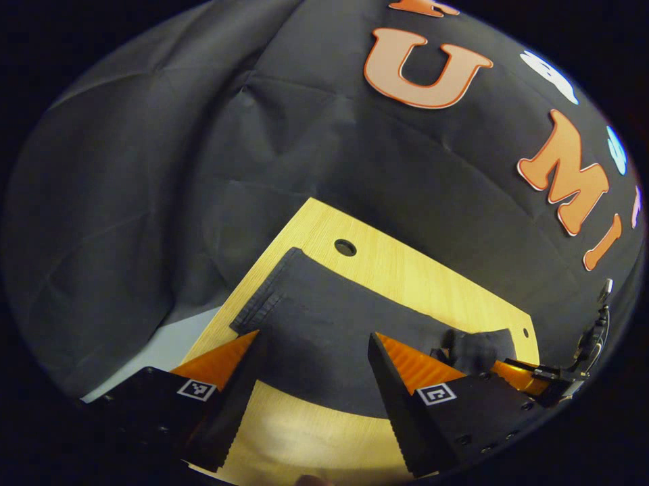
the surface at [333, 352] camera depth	28.0 centimetres.
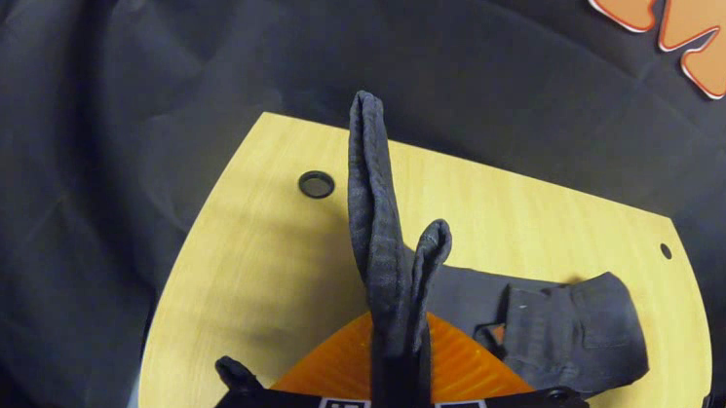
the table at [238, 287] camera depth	35.6 centimetres.
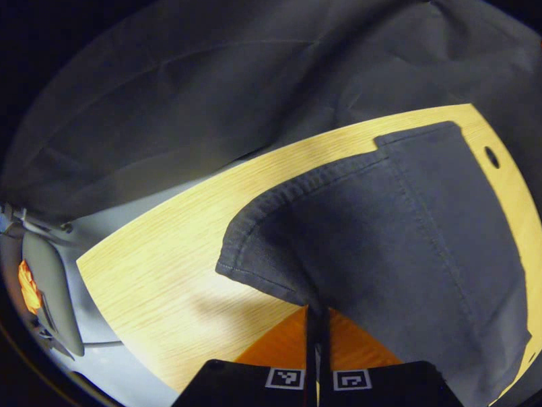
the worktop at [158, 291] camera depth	13.9 centimetres.
